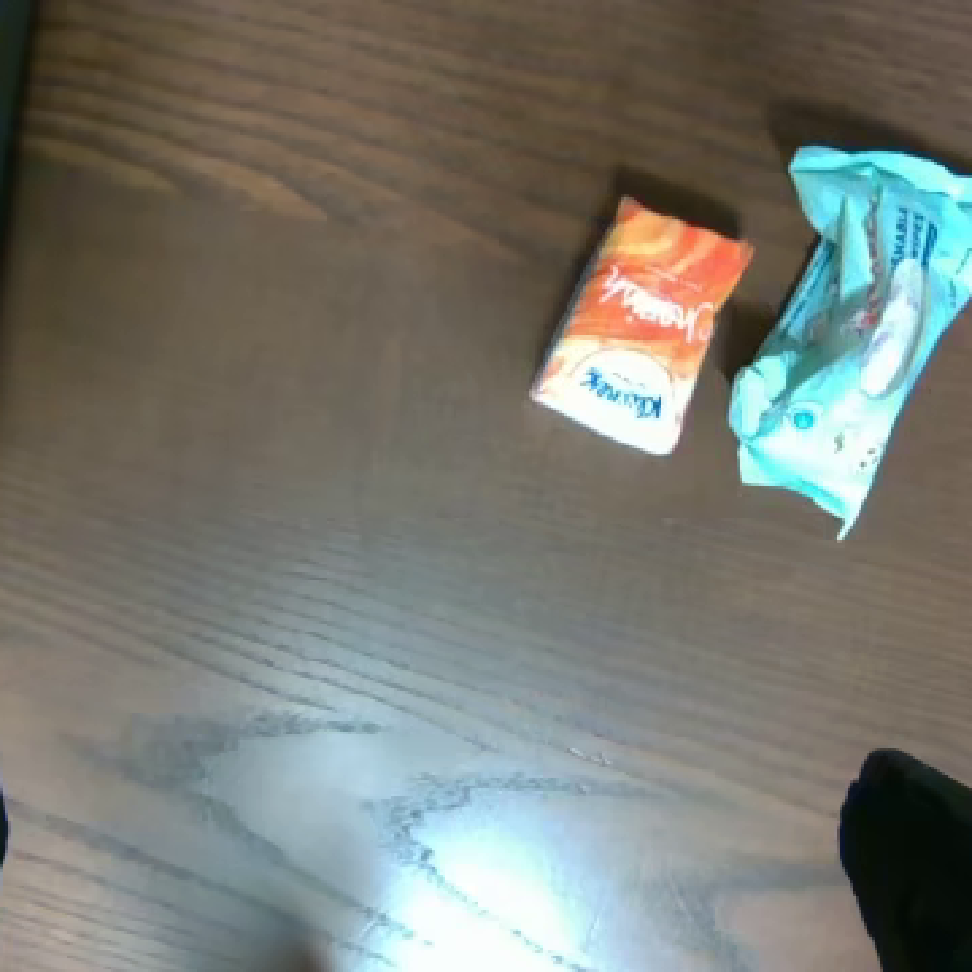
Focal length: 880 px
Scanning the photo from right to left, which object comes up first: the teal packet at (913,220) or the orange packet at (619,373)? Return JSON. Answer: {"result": "the teal packet"}
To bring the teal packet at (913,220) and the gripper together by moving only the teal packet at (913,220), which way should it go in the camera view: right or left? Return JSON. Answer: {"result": "left"}
